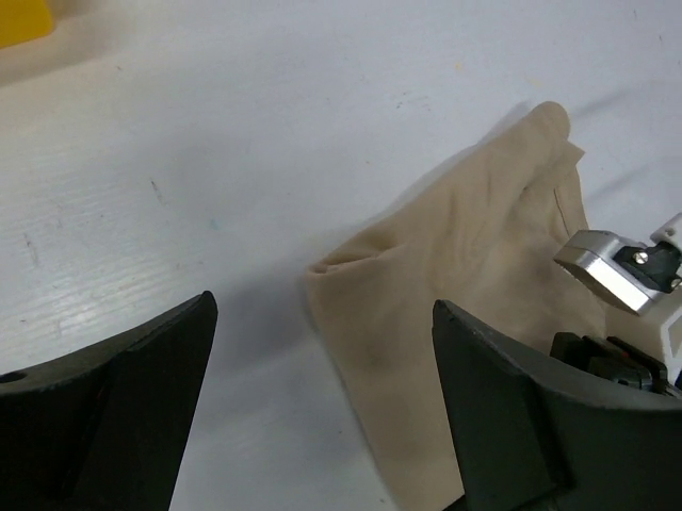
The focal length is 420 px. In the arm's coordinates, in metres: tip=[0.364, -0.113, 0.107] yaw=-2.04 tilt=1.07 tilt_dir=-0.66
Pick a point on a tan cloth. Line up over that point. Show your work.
Tan cloth: pixel (474, 244)
Spot straight below the gripper: (274, 313)
Error right in the picture ≈ 0.132 m
Error up in the picture ≈ 0.049 m
Picture right, in the arm's axes = (cos(yaw), sin(yaw)) = (cos(-2.04), sin(-2.04)) = (-0.452, -0.892)
Picture up, in the arm's axes = (-sin(yaw), cos(yaw)) = (0.892, -0.452)
Move = error right × picture right + error up × picture up = 0.132 × (-0.452, -0.892) + 0.049 × (0.892, -0.452) = (-0.016, -0.140) m
Target = tip + move = (0.364, -0.113) + (-0.016, -0.140) = (0.348, -0.253) m
Distance to move = √((-0.016)² + (-0.140)²) = 0.141 m
Lined up before the move (within 0.02 m)? 0.141 ≥ 0.02, so no
